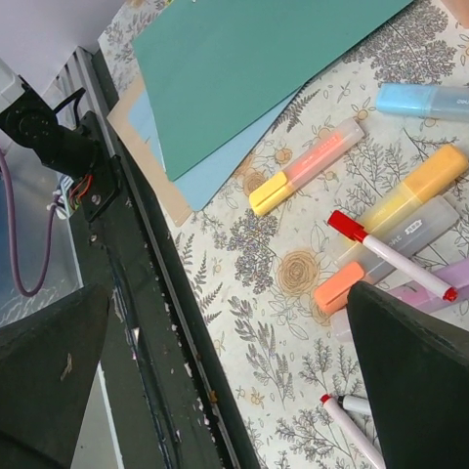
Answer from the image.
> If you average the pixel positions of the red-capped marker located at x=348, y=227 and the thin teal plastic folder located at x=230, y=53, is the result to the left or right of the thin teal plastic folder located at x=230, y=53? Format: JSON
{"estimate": "right"}
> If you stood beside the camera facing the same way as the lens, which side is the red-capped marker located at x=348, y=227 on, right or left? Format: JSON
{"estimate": "right"}
